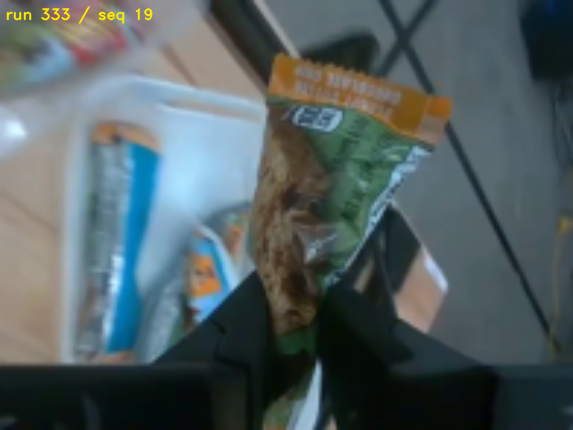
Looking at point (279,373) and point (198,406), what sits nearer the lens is point (198,406).
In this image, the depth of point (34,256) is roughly 0.207 m.
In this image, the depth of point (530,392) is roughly 0.037 m.
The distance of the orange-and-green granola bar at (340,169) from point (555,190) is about 3.784 m.
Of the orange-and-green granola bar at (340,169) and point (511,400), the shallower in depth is point (511,400).
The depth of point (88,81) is 0.203 m.
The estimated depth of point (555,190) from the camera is 3.238 m.
